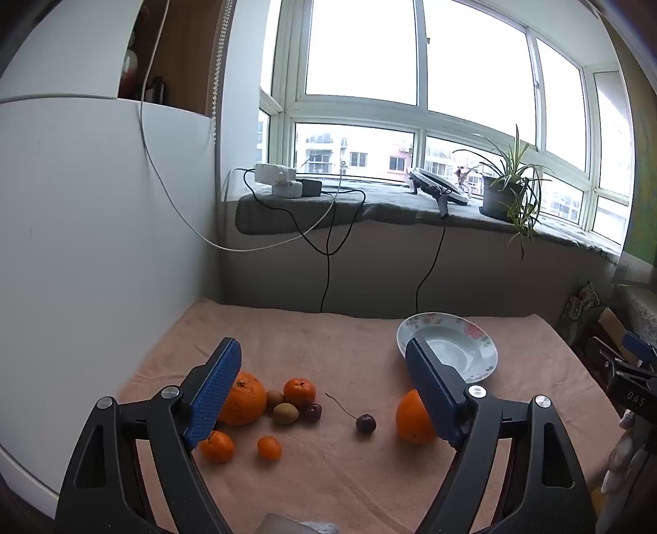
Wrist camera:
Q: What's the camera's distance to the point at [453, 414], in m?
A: 0.066
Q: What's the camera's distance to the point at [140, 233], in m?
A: 0.297
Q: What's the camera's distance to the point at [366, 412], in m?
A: 0.283
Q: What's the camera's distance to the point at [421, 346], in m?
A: 0.100
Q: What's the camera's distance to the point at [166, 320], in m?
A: 0.382
